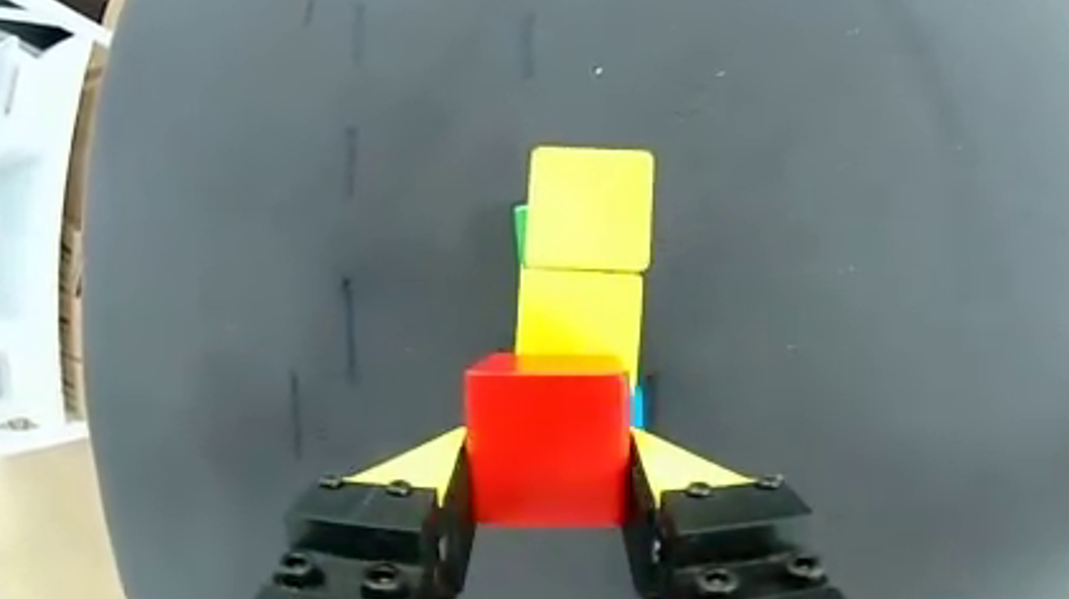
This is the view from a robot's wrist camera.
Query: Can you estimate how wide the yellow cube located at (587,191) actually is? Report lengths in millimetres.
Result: 30 mm
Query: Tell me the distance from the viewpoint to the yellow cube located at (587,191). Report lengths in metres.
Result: 0.133 m
